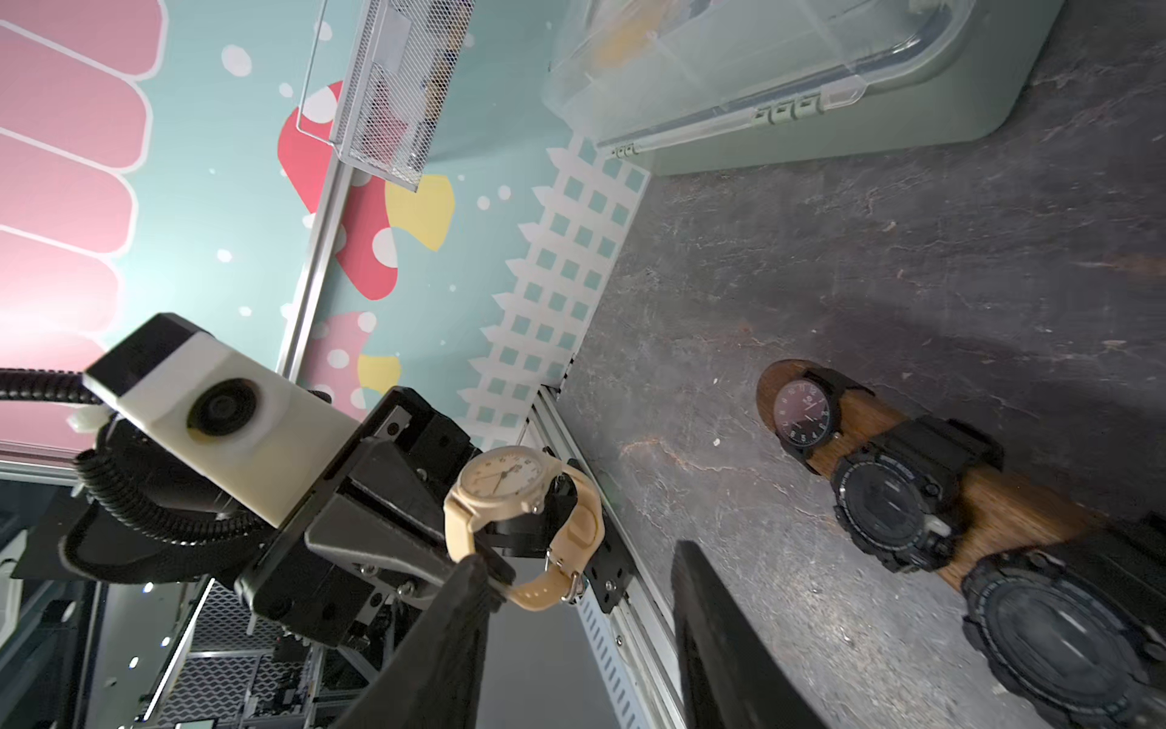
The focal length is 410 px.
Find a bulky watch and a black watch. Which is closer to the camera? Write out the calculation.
Bulky watch: pixel (1042, 633), depth ≈ 15.0 cm
Black watch: pixel (896, 482), depth ≈ 19.0 cm
Compare the depths: 15.0 < 19.0
Closer to the camera: bulky watch
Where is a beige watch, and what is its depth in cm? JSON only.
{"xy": [507, 487], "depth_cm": 14.3}
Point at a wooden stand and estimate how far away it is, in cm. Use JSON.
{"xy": [1022, 514], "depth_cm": 16.4}
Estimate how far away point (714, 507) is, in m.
0.392
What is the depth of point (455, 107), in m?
0.593
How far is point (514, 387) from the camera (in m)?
0.792
